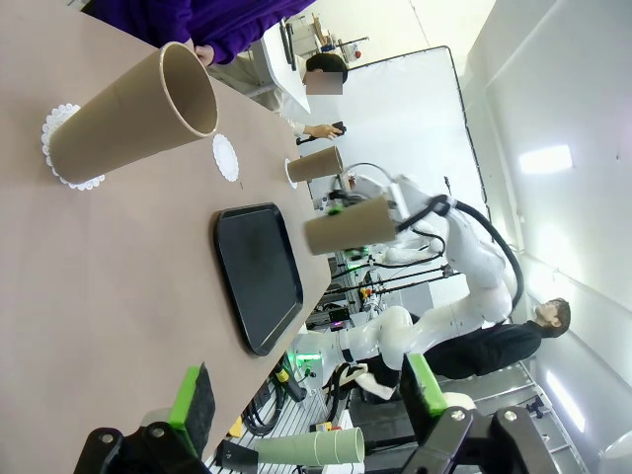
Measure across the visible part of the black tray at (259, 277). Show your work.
Physical size ≈ 26.3 cm
Edge pixels: (241, 207), (278, 338)
Size in the image = sqrt((278 - 241)^2 + (338 - 207)^2) = 136 px
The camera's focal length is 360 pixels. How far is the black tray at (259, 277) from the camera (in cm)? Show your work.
Distance = focal length * physical size / size in the image = 360 * 26.3 / 136 = 69.6 cm
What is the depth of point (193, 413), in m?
0.104
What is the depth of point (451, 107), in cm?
316.4
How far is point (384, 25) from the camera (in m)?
3.608
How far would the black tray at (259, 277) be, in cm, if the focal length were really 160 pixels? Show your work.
Distance = focal length * physical size / size in the image = 160 * 26.3 / 136 = 30.9 cm
